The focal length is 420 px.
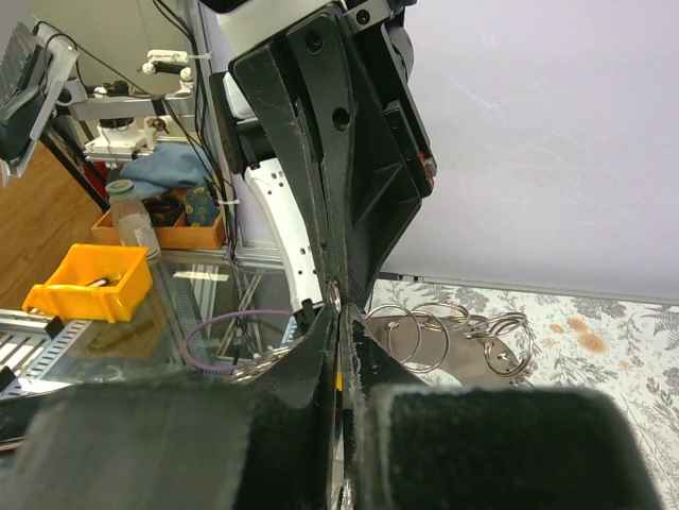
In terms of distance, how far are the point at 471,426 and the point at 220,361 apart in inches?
25.62

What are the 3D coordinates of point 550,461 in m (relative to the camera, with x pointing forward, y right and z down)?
(0.031, 0.015, 0.015)

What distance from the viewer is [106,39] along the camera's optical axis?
212.3cm

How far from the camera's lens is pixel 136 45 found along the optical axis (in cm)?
211.4

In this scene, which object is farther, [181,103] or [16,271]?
[16,271]

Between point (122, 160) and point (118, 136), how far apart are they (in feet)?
0.237

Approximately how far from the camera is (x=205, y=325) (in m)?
0.697

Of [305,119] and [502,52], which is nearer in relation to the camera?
[305,119]

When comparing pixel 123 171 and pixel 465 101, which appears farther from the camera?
pixel 123 171

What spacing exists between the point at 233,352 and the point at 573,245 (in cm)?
63.1

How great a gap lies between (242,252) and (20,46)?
0.484 m

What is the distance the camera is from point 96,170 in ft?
4.847

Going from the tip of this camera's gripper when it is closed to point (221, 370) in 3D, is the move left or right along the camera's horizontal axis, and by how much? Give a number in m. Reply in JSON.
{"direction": "left", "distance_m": 0.179}

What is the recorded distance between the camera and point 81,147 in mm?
1440

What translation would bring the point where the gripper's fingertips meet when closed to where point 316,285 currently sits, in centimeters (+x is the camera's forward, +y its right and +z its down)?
(36.4, -3.2, 1.3)

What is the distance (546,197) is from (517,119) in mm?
153

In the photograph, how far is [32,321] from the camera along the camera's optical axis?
0.675m

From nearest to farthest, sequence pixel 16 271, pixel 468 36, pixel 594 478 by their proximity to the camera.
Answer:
pixel 594 478
pixel 468 36
pixel 16 271

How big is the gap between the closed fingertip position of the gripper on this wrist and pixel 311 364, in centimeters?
6.0

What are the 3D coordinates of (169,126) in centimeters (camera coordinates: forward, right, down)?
(123.4, -52.0, -39.7)

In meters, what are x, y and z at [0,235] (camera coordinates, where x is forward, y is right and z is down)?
(1.719, -1.436, -0.102)

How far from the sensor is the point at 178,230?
2.745 feet

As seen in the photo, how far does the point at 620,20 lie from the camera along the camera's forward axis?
21.85 inches

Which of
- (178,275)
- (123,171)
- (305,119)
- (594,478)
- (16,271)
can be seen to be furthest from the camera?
(16,271)

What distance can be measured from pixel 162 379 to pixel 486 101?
0.646 metres

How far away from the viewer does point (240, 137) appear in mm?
516

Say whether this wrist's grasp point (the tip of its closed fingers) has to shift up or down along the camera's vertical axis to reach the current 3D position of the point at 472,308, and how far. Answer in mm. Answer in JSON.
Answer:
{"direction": "down", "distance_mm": 66}
